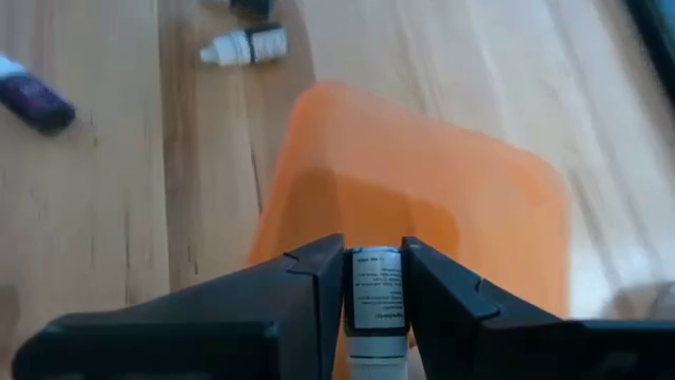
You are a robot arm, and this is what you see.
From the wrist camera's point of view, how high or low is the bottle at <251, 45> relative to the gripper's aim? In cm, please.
6.5 up

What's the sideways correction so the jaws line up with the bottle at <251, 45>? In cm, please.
6.4 to the left

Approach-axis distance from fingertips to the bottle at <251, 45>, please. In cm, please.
11.2

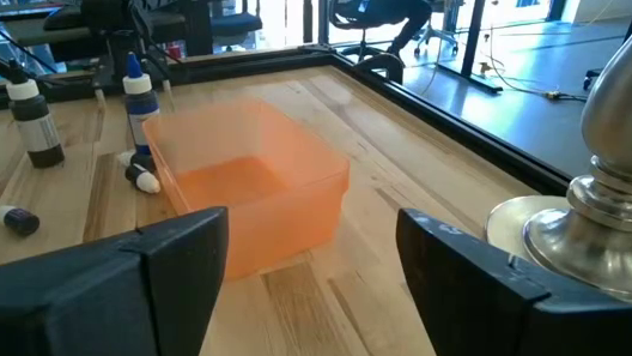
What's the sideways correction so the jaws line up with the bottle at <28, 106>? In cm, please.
27.5 to the left

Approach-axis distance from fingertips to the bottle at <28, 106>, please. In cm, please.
29.4

